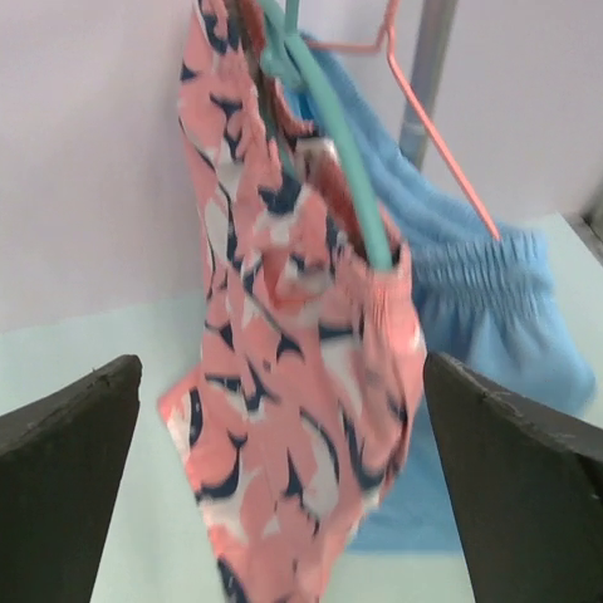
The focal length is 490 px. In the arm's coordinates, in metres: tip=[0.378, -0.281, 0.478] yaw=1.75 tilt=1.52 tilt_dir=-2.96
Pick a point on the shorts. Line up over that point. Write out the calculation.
Shorts: pixel (284, 413)
Going straight down, the gripper lands at: (298, 575)
Error right in the picture: about -0.010 m
Error up in the picture: about 0.115 m
Picture right, in the arm's axes = (cos(yaw), sin(yaw)) = (cos(1.75), sin(1.75)) = (-0.178, 0.984)
Picture up, in the arm's axes = (-sin(yaw), cos(yaw)) = (-0.984, -0.178)
Move = error right * picture right + error up * picture up = -0.010 * (-0.178, 0.984) + 0.115 * (-0.984, -0.178) = (-0.111, -0.030) m
Target = tip + move = (0.378, -0.281) + (-0.111, -0.030) = (0.267, -0.311) m
Length of the move = sqrt((-0.111)^2 + (-0.030)^2) = 0.115 m
Lined up to begin with (within 0.02 m)? 0.115 >= 0.02, so no
